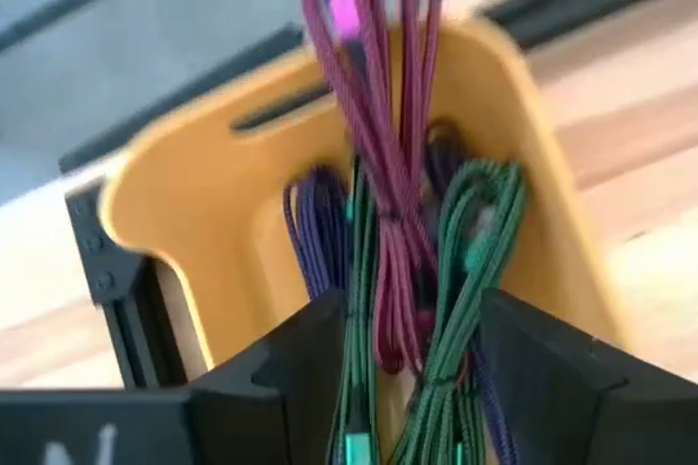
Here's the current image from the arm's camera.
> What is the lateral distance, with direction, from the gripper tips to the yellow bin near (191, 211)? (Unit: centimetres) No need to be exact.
left: 9
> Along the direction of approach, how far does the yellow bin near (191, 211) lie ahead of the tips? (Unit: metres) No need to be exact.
0.07
